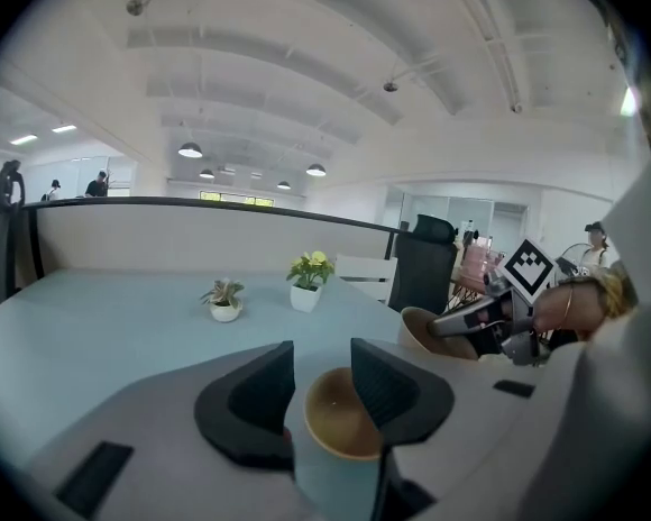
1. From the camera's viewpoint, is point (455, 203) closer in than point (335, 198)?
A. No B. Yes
B
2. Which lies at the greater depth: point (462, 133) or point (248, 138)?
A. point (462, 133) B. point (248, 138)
B
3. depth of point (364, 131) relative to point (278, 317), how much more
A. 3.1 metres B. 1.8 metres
A
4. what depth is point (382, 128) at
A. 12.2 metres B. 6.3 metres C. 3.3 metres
C
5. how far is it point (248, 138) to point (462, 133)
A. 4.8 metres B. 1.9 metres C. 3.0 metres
A
